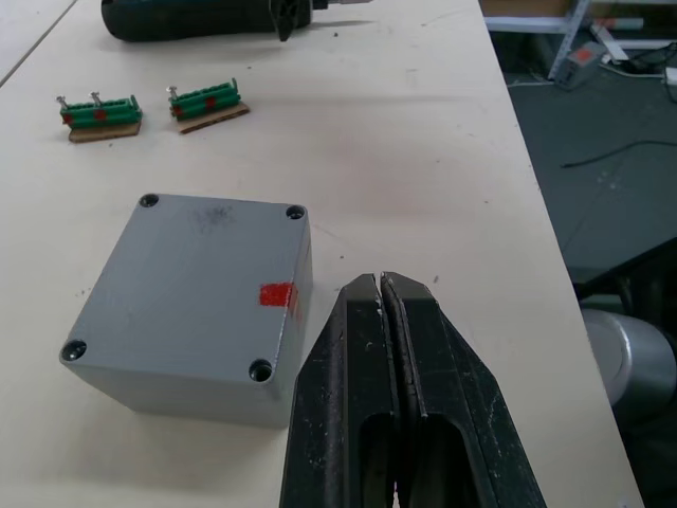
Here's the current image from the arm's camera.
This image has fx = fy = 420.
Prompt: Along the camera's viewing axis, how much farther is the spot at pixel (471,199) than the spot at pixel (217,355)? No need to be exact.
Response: 12 cm

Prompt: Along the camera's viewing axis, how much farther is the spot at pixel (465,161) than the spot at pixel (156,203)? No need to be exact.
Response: 10 cm

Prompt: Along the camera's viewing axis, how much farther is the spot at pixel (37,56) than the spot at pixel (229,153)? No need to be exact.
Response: 7 cm

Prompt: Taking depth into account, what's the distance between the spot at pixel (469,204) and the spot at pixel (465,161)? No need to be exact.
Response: 4 cm

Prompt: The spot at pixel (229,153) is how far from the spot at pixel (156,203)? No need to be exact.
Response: 11 cm

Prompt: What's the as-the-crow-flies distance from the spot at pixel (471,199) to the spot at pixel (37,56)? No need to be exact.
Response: 36 cm

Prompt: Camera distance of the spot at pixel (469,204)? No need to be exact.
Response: 25 cm

